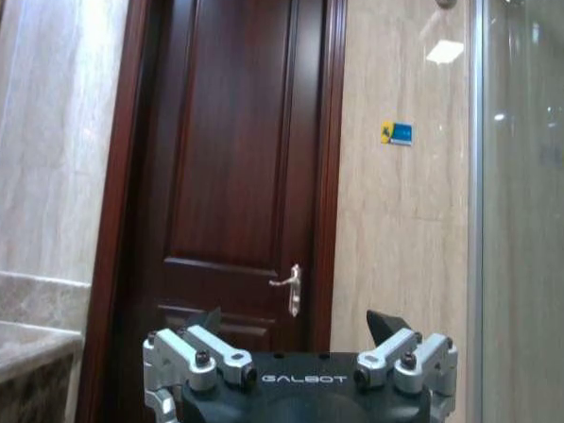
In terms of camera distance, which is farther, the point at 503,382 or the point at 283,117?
the point at 283,117

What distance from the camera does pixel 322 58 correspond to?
3.951 feet

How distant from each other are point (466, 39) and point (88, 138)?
1453 millimetres

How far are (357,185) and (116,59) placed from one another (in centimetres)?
93.3

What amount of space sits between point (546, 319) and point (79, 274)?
1.493 meters

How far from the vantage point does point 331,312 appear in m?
1.026

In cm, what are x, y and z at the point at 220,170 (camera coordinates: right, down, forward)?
(-23.4, -11.8, 117.5)

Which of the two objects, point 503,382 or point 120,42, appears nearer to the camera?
point 503,382

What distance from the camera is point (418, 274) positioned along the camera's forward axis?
42.57 inches

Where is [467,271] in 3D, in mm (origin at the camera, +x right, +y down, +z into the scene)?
(661, 160, 1091)

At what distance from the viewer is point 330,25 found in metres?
1.176

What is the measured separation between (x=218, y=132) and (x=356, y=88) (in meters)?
0.540

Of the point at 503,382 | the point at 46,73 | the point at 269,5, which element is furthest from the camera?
the point at 269,5

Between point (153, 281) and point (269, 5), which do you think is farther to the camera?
point (269, 5)

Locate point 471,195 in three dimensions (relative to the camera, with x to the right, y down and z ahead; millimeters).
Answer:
(694, -43, 1120)

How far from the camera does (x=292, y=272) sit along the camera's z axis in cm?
113.9

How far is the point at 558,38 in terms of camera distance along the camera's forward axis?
110.4 cm

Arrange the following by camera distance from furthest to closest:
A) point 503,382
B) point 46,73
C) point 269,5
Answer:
point 269,5, point 46,73, point 503,382

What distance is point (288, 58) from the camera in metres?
1.248

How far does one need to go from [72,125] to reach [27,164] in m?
0.175

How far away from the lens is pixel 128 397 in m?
1.040

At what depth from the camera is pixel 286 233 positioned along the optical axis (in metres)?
1.160

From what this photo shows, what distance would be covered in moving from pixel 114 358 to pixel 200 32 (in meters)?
0.963
